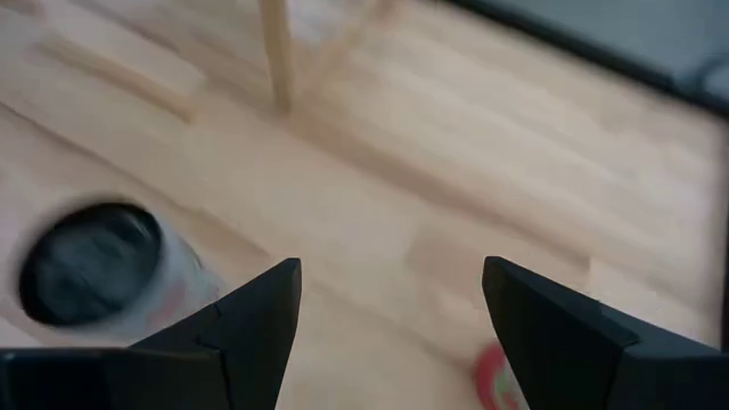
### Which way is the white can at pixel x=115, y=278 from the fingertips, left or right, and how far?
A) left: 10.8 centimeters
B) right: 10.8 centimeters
A)

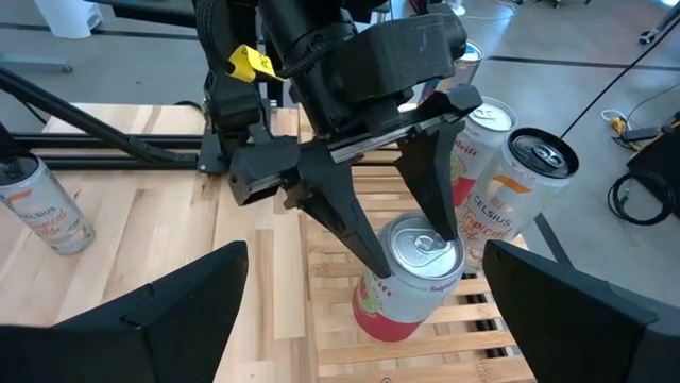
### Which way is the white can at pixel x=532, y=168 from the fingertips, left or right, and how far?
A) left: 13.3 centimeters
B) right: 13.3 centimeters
B)

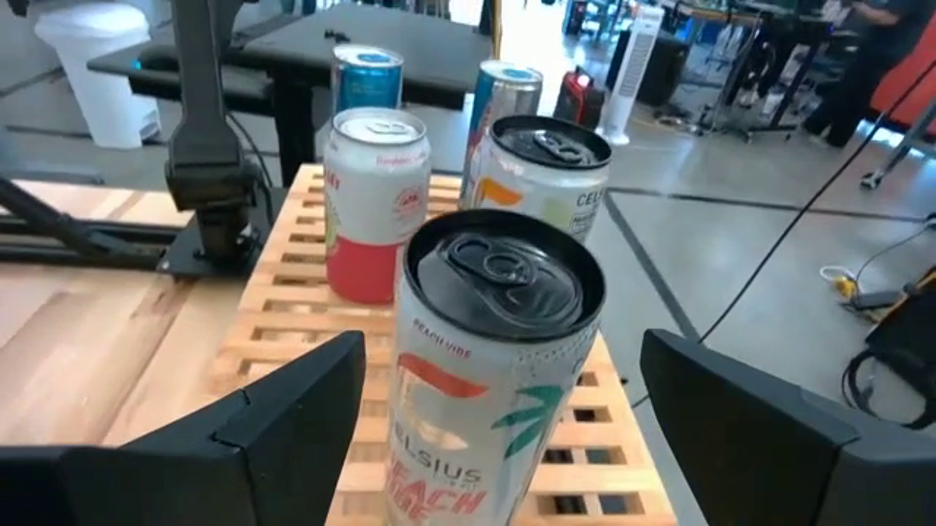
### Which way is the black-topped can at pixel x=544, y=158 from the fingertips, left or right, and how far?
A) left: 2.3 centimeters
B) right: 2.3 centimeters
B)

